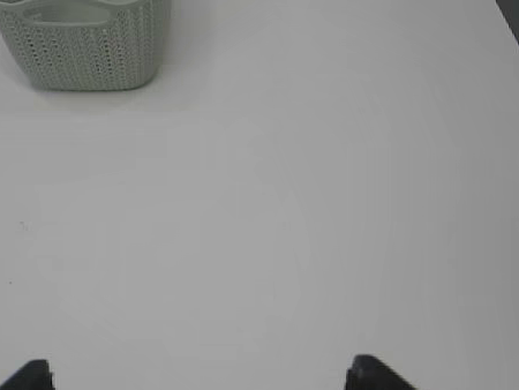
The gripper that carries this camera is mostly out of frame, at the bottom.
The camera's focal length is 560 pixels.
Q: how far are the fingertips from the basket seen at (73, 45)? 0.422 m
